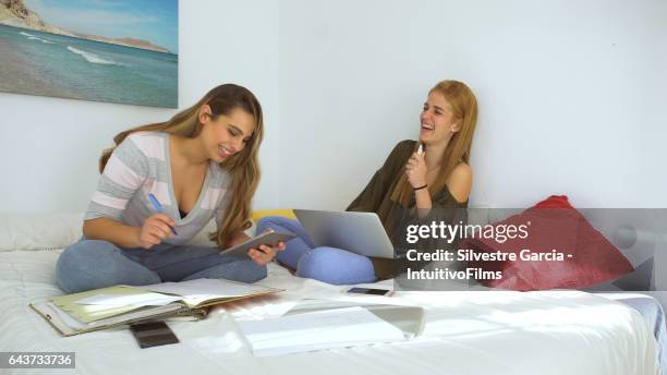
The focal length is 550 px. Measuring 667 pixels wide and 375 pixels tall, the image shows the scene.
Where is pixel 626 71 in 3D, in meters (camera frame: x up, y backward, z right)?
(0.33, -1.59, 0.84)

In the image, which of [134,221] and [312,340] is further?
[134,221]

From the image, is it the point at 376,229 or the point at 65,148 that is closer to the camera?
the point at 376,229

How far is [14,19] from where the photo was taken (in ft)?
7.07

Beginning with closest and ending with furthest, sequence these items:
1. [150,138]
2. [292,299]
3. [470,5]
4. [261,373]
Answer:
[261,373]
[292,299]
[150,138]
[470,5]

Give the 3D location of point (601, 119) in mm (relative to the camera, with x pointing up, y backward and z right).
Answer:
(204, -1652, 801)

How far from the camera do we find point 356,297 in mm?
1274

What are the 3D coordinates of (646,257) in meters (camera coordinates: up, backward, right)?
(-0.20, -1.56, 0.88)

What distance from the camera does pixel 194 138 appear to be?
1.55 metres

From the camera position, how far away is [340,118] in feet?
8.51

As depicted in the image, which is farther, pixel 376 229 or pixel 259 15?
pixel 259 15

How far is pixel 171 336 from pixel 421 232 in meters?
1.05

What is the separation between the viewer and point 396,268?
66.9 inches

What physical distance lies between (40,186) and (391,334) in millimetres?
1902

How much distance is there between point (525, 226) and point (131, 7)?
1.92 m

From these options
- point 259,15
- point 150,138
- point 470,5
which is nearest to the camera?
point 150,138

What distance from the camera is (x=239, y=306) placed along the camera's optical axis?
3.85ft

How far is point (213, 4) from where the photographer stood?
277 centimetres

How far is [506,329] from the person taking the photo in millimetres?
1000

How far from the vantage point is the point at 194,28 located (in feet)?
8.87

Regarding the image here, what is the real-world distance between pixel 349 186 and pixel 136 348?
1.73 m

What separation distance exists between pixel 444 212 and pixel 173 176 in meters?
0.85

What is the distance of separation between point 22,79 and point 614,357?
7.29 feet
